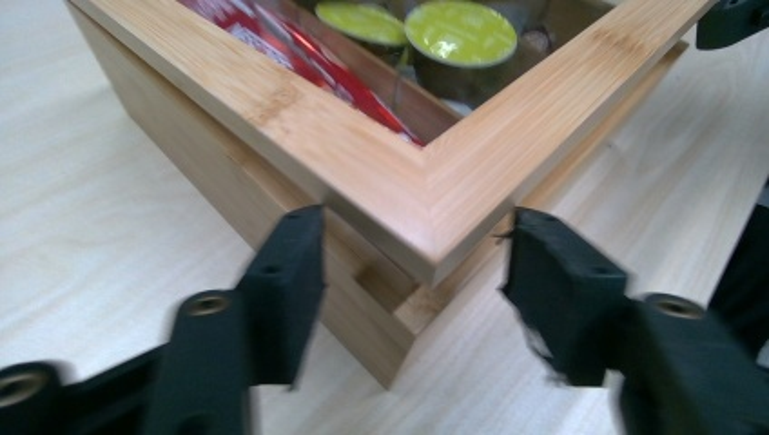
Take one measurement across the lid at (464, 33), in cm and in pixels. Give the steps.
Actual size ≈ 5.3 cm
Edges: (407, 33), (515, 33)
Size in the image = 515 − 407 = 108 px
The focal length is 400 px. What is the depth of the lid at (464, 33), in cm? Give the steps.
Depth = focal length × actual size ÷ size in the image = 400 × 5.3 ÷ 108 = 19.6 cm
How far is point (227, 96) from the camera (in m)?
0.11
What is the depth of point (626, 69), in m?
0.13
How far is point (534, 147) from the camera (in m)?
0.10
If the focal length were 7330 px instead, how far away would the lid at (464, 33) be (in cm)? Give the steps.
Depth = focal length × actual size ÷ size in the image = 7330 × 5.3 ÷ 108 = 359.7 cm
